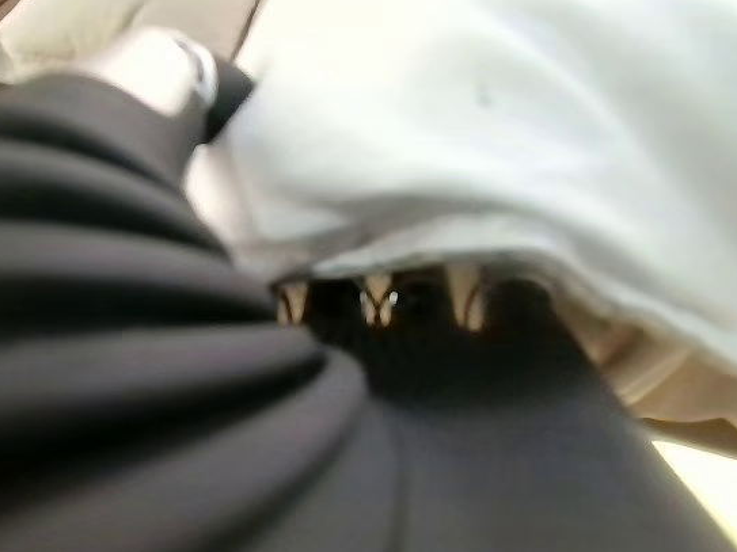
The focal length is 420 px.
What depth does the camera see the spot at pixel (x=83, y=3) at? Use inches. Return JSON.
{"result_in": 18.7}
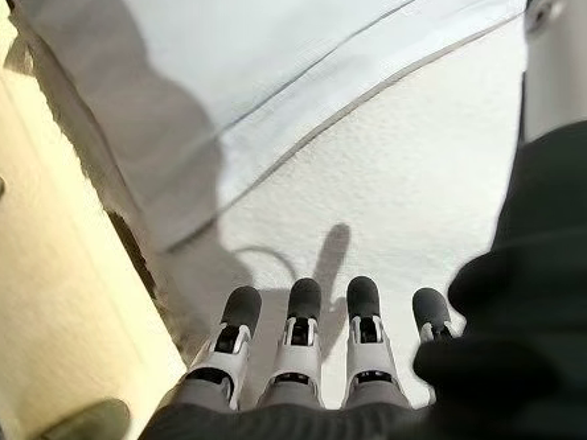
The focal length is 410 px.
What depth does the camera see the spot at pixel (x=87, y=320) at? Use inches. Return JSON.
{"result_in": 24.1}
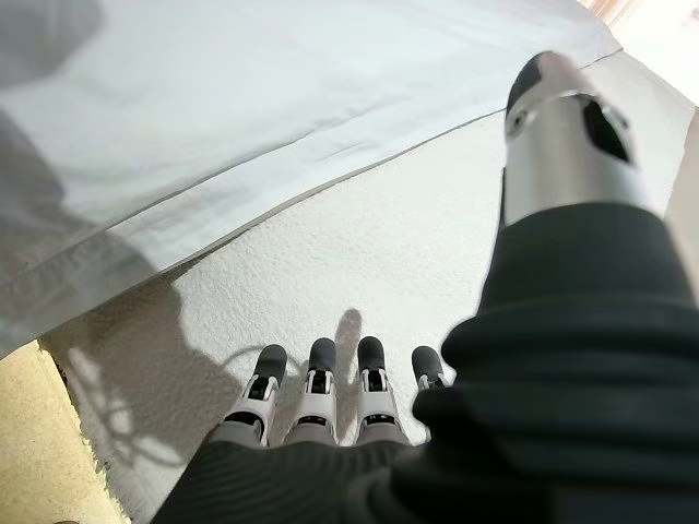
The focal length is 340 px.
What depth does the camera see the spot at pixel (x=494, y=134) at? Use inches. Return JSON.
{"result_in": 16.3}
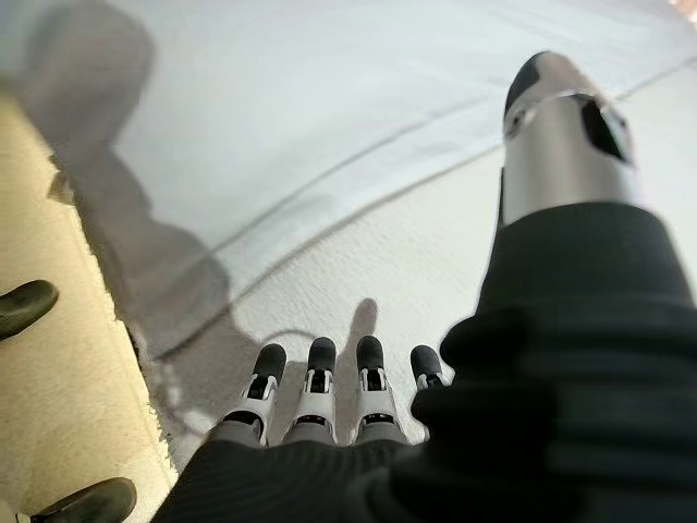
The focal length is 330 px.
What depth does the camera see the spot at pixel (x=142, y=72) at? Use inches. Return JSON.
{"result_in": 13.5}
